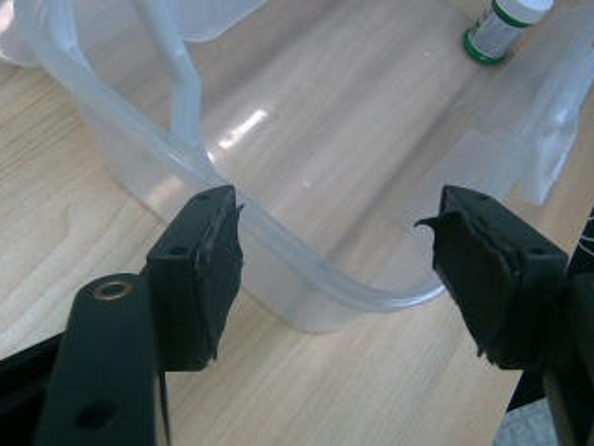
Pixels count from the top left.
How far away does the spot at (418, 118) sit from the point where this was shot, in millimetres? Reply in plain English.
The distance from the camera to the spot at (418, 118) is 290 millimetres.

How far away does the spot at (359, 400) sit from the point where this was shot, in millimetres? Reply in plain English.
The distance from the camera to the spot at (359, 400) is 209 millimetres.

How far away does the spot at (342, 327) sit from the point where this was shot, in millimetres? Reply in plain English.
The distance from the camera to the spot at (342, 327) is 220 millimetres.

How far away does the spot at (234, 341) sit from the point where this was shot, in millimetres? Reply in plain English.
The distance from the camera to the spot at (234, 341) is 210 millimetres.

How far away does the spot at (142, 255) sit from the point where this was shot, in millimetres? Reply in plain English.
The distance from the camera to the spot at (142, 255) is 219 millimetres.

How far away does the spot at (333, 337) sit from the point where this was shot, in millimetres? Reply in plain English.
The distance from the camera to the spot at (333, 337) is 219 millimetres.

